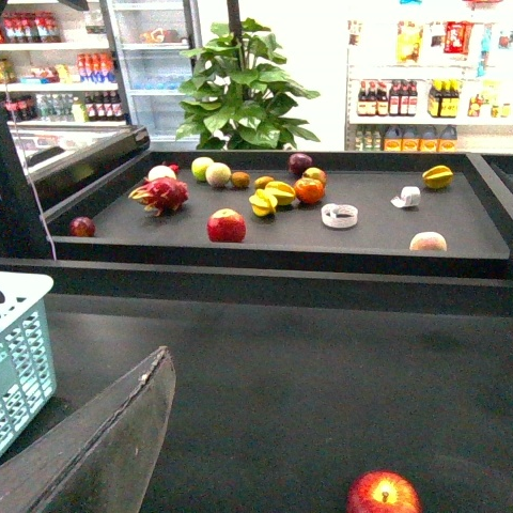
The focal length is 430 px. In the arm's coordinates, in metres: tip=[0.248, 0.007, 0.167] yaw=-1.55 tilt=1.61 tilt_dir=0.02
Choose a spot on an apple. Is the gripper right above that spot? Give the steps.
Apple: pixel (385, 494)
Spot straight below the gripper: below the image
Error right in the image ≈ 0.066 m
Error up in the image ≈ 0.202 m
Image right, in the arm's axes = (cos(yaw), sin(yaw)) = (cos(-1.55), sin(-1.55)) = (0.021, -1.000)
Image up, in the arm's axes = (-sin(yaw), cos(yaw)) = (1.000, 0.021)
Move = error right × image right + error up × image up = 0.066 × (0.021, -1.000) + 0.202 × (1.000, 0.021) = (0.203, -0.062) m
Goal = tip + move = (0.248, 0.007) + (0.203, -0.062) = (0.451, -0.055) m
Length of the move = √(0.203² + (-0.062)²) = 0.212 m
Lined up (within 0.02 m)? 0.212 ≥ 0.02, so no
